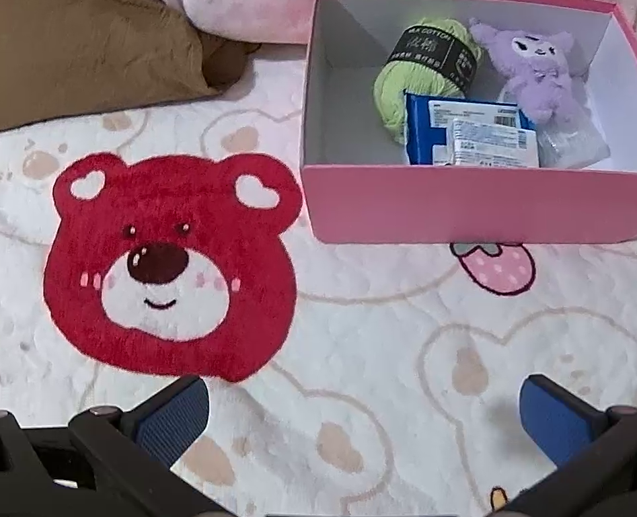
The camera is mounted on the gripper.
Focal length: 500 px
Prompt: Is the box at [494, 211] nearer the camera than the brown pillow at [10, 9], or is it the reverse?
Response: box

Prompt: What depth does the camera see the spot at pixel [344, 296] at (centimeters)? Number only.
Response: 37.7

Prompt: Distance of the spot at pixel [393, 124] from the lens (centimeters)? Number only.
Response: 41.1

